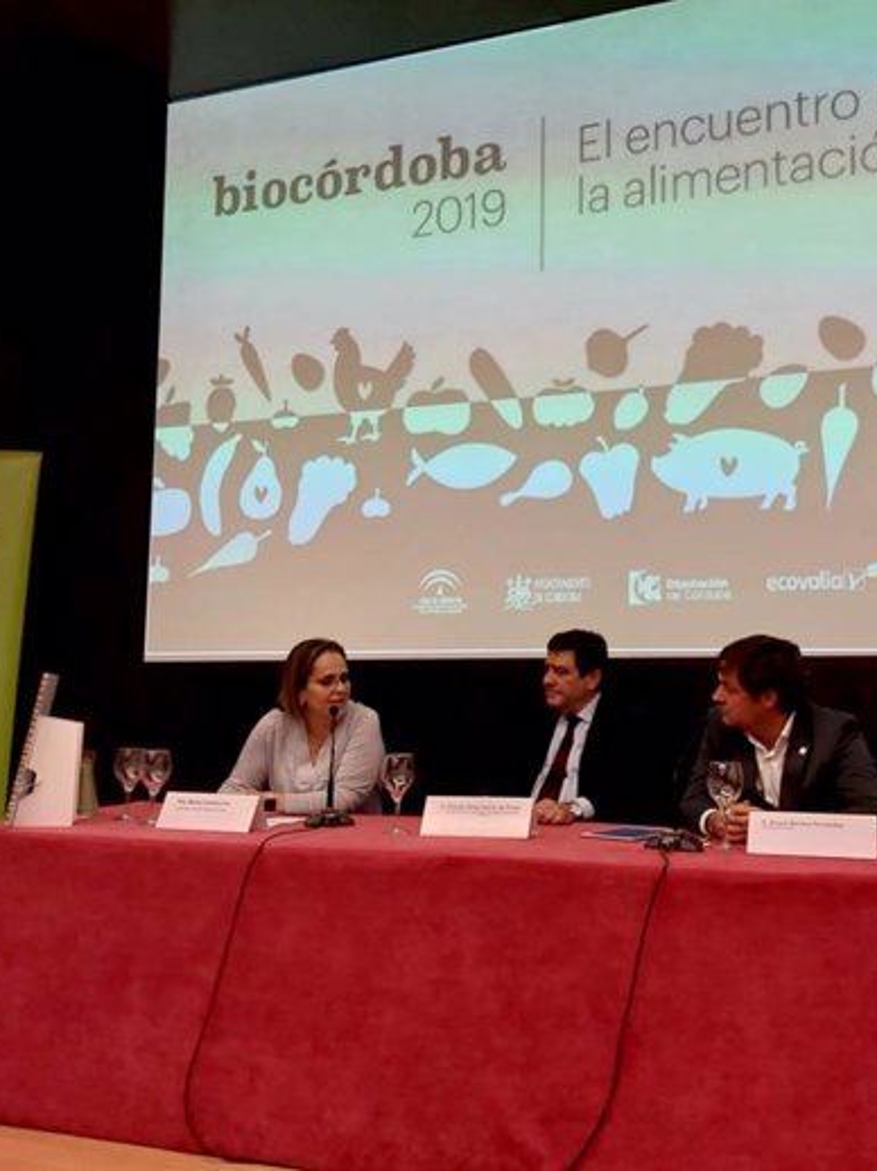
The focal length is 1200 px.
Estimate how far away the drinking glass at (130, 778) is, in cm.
237.7
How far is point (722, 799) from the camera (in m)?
2.014
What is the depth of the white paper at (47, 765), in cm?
236.7
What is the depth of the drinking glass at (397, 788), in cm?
232.2
